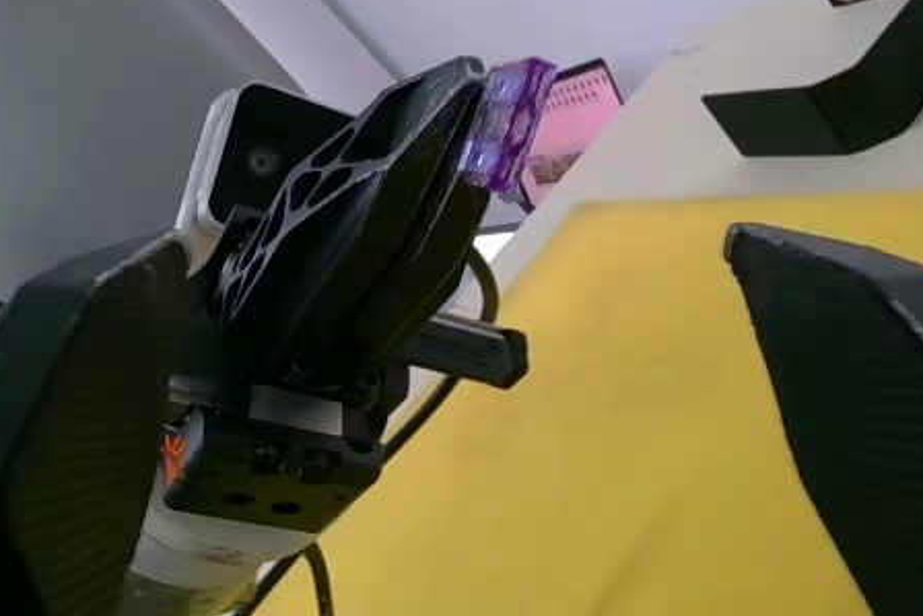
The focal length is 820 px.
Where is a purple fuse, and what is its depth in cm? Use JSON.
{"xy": [518, 85], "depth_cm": 11.3}
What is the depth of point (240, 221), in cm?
18.5
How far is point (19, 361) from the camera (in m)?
0.065
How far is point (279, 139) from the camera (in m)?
0.213
